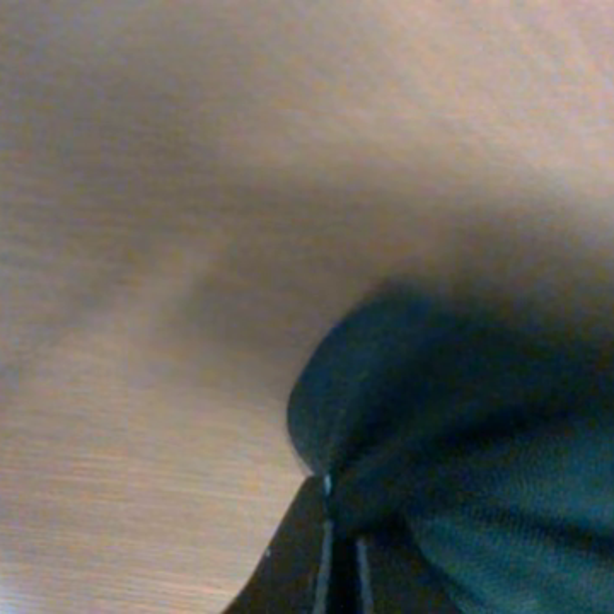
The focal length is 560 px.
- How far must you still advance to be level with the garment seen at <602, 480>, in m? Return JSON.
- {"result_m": 0.053}
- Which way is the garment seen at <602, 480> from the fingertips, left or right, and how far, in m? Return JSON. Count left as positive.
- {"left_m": -0.075}
